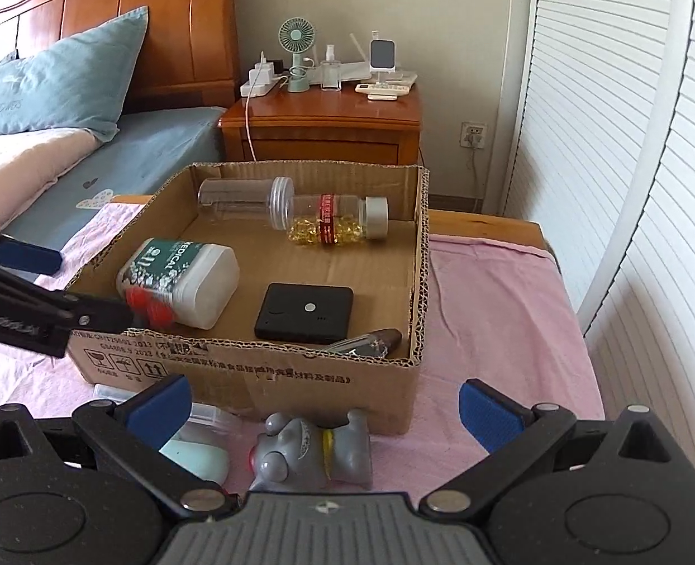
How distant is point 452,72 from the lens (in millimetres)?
1139

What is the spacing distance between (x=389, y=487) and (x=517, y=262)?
0.831 ft

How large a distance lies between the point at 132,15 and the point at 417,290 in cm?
120.5

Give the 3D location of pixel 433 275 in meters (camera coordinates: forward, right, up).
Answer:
(0.381, 0.079, 0.006)

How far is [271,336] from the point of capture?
0.987ft

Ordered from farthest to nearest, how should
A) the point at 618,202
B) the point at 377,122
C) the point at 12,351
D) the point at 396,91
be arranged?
the point at 396,91, the point at 377,122, the point at 618,202, the point at 12,351

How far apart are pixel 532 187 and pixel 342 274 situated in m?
0.902

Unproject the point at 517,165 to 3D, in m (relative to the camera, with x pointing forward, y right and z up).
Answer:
(1.192, 0.532, 0.363)

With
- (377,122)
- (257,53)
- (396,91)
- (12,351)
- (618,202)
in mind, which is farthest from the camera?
(257,53)

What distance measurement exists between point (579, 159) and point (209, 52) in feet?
3.160

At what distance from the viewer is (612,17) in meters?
0.513

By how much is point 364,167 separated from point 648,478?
0.379 meters

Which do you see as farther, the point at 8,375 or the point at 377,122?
the point at 377,122

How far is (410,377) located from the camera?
0.688 feet

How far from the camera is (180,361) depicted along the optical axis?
0.231 meters

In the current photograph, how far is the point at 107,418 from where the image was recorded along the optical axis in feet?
0.255

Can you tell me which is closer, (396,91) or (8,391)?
(8,391)

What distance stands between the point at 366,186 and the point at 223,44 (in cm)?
85.1

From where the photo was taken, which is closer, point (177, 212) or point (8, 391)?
point (8, 391)

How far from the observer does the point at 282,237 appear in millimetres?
408

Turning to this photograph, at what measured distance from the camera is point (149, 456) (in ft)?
0.215

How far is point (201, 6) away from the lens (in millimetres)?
900

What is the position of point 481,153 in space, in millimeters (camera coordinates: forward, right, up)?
(1296, 449, 428)
